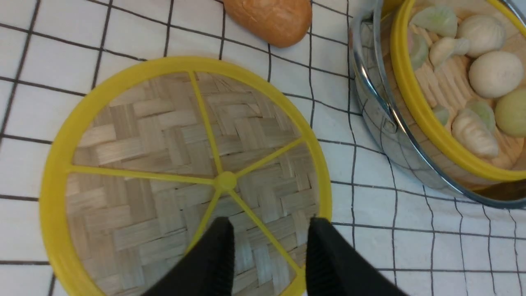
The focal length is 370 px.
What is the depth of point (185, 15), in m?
0.325
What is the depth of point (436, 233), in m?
0.381
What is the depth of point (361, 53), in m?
0.307
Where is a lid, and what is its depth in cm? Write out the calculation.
Pixel: (185, 164)
Edges: (42, 176), (329, 176)
Span in the image = 329 - 42 = 287 px
True span: about 21.2 cm
Distance = focal length * true span / span in the image = 370 * 21.2 / 287 = 27.3 cm
